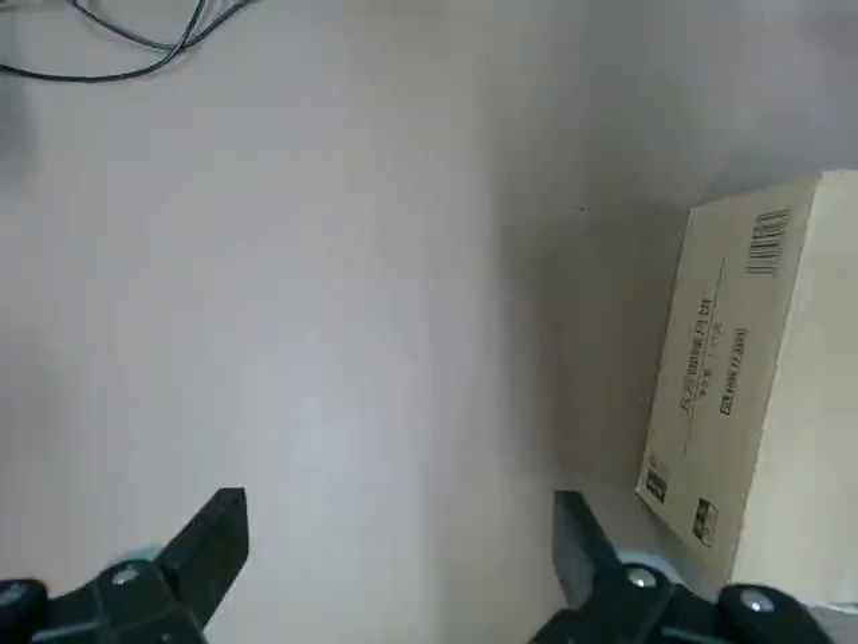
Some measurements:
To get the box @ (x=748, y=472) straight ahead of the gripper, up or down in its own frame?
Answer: Down
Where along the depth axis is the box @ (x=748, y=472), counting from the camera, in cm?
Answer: About 41.4 centimeters
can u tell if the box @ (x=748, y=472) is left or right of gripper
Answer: Right
